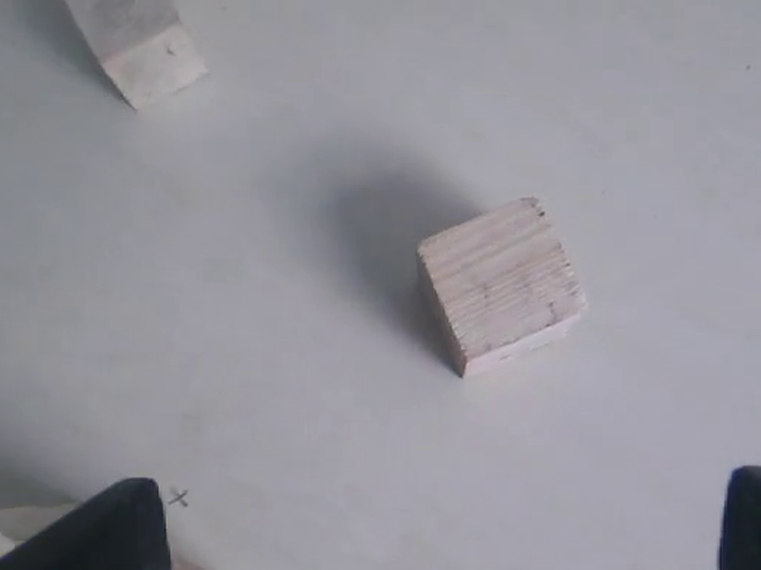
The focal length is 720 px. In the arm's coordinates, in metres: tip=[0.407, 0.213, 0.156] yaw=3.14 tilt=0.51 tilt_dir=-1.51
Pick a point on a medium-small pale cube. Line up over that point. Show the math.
Medium-small pale cube: at (501, 287)
Where the gripper would land: (445, 472)
Error right in the picture ~ 0.020 m
Error up in the picture ~ 0.069 m
Picture right, in the arm's axes = (cos(yaw), sin(yaw)) = (cos(3.14), sin(3.14)) = (-1.000, 0.002)
Picture up, in the arm's axes = (-sin(yaw), cos(yaw)) = (-0.002, -1.000)
Move = error right * picture right + error up * picture up = 0.020 * (-1.000, 0.002) + 0.069 * (-0.002, -1.000) = (-0.020, -0.069) m
Target = tip + move = (0.407, 0.213) + (-0.020, -0.069) = (0.387, 0.144) m
Distance to move = sqrt((-0.020)**2 + (-0.069)**2) = 0.072 m
Lined up before moving (within 0.02 m)? 0.072 >= 0.02, so no
